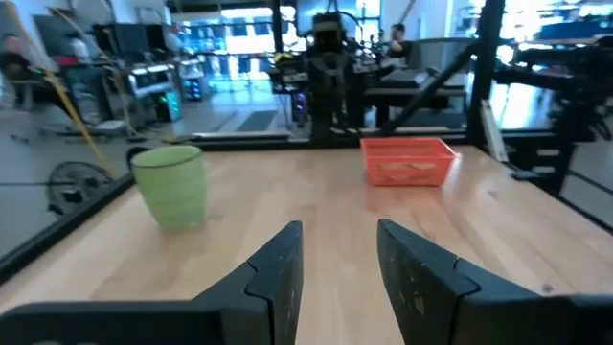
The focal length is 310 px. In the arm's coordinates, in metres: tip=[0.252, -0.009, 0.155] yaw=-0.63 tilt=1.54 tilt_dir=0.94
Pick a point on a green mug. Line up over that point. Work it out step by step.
Green mug: pixel (169, 166)
Where the gripper would land: below the picture
Gap right in the picture ≈ -0.185 m
Gap up in the picture ≈ 0.262 m
Picture right, in the arm's axes = (cos(yaw), sin(yaw)) = (cos(-0.63), sin(-0.63)) = (0.808, -0.589)
Picture up, in the arm's axes = (-sin(yaw), cos(yaw)) = (0.589, 0.808)
Move = gap right * picture right + gap up * picture up = -0.185 * (0.808, -0.589) + 0.262 * (0.589, 0.808) = (0.005, 0.321) m
Goal = tip + move = (0.252, -0.009) + (0.005, 0.321) = (0.257, 0.312) m
Distance to move = sqrt(0.005^2 + 0.321^2) = 0.321 m
Lined up to begin with (within 0.02 m)? 0.321 >= 0.02, so no
